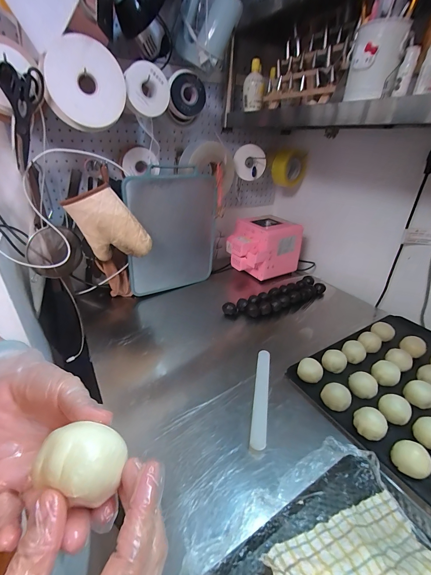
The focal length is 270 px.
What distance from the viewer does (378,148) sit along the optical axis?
780mm

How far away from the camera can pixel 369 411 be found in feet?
1.527

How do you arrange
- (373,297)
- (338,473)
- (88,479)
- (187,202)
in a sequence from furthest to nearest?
(373,297) → (187,202) → (338,473) → (88,479)

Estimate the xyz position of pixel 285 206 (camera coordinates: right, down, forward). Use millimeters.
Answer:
(283, -326, 1090)

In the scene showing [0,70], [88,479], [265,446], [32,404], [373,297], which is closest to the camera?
[88,479]

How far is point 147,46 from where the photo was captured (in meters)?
0.640

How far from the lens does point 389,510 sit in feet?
1.210

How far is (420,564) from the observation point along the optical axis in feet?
1.009

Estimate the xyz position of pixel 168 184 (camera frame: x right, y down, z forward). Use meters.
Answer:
(-0.129, -0.282, 0.742)

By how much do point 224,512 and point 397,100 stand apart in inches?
26.73

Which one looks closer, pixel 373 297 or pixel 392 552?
pixel 392 552

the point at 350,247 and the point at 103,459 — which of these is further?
the point at 350,247

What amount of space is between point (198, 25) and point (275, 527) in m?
1.113

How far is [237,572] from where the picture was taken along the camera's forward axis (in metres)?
0.303

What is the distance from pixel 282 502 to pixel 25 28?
0.927 m

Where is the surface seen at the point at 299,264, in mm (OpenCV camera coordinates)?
(347, -96, 1115)

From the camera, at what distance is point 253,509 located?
1.206 ft

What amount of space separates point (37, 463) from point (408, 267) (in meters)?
0.943

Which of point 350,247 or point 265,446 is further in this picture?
point 350,247

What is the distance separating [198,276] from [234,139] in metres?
0.504

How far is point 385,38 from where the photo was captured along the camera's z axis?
17.49 inches

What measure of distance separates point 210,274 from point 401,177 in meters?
0.671

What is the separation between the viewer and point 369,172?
0.858 metres
